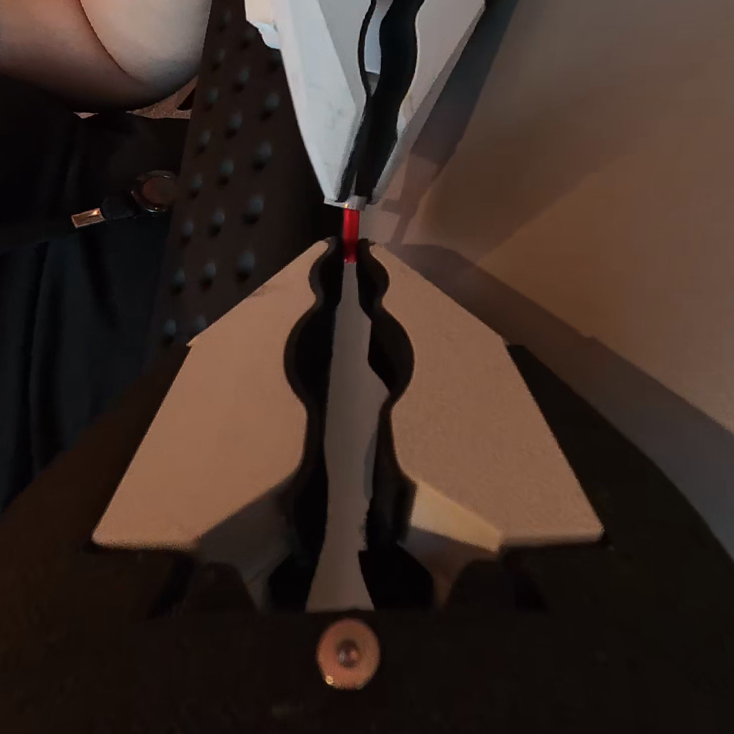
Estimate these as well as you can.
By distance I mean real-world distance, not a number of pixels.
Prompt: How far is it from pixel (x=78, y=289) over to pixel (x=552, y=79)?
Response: Roughly 23.9 cm.

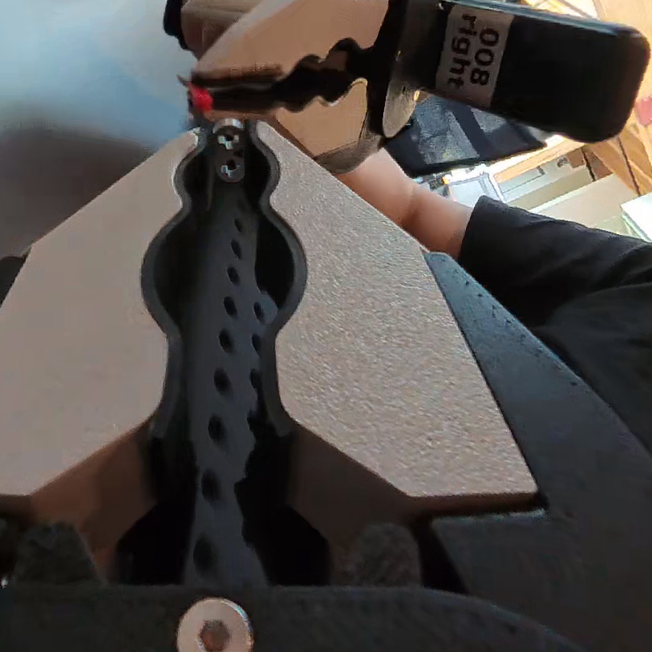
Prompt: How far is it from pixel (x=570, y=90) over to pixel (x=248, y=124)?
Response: Roughly 17.2 cm.

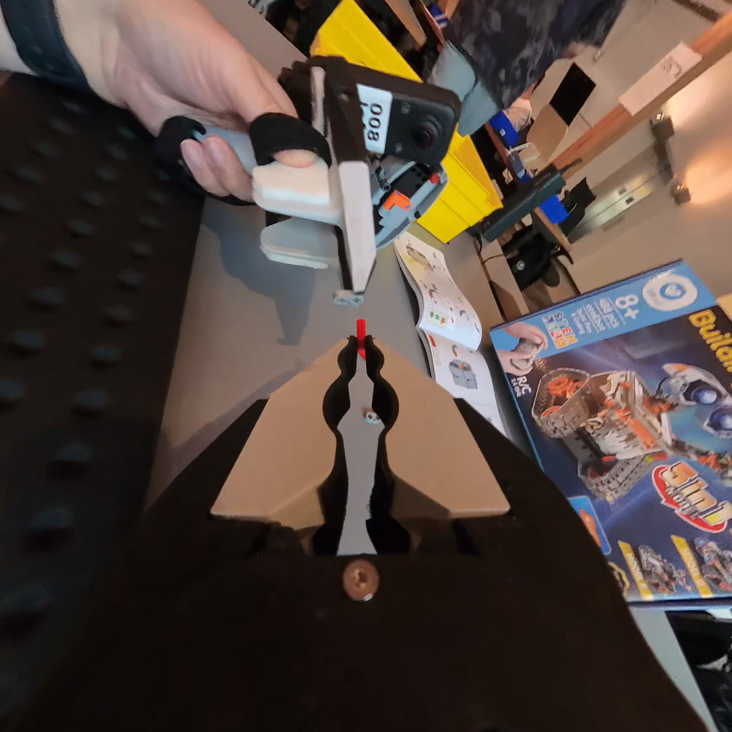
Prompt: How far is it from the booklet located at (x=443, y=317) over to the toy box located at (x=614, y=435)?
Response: Roughly 22.3 cm.

